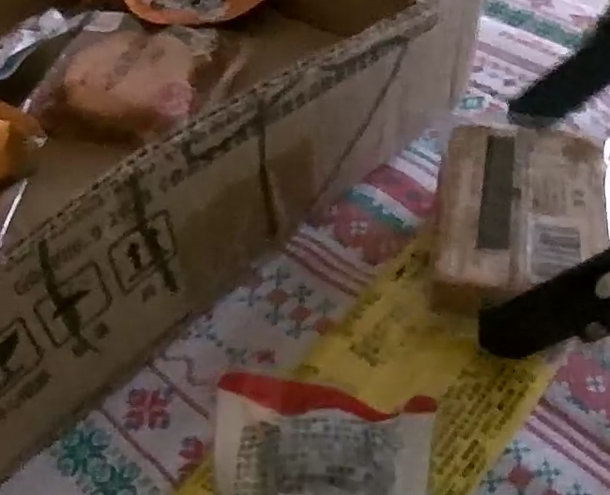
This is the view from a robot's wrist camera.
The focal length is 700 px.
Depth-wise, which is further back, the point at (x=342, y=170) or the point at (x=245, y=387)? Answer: The point at (x=342, y=170)
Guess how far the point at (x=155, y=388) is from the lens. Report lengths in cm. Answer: Approx. 21 cm
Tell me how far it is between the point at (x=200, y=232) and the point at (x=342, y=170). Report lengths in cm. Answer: Approx. 6 cm
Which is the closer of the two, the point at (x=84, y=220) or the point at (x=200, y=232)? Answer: The point at (x=84, y=220)
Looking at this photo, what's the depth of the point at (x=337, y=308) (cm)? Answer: Approx. 23 cm
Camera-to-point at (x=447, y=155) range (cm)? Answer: Approx. 24 cm
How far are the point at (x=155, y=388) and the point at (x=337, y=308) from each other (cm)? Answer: Approx. 6 cm
